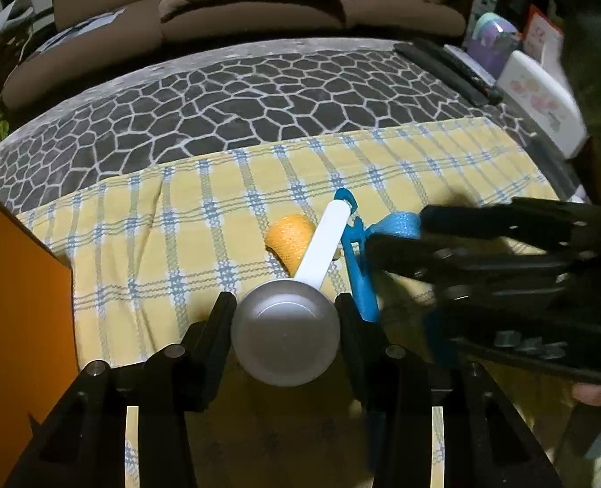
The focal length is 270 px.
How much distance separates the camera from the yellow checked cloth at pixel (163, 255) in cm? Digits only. 14.4
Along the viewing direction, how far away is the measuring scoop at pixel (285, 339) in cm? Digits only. 10.2
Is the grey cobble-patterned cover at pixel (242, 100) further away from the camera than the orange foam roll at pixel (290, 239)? yes
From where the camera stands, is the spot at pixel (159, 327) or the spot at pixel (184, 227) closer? spot at pixel (159, 327)
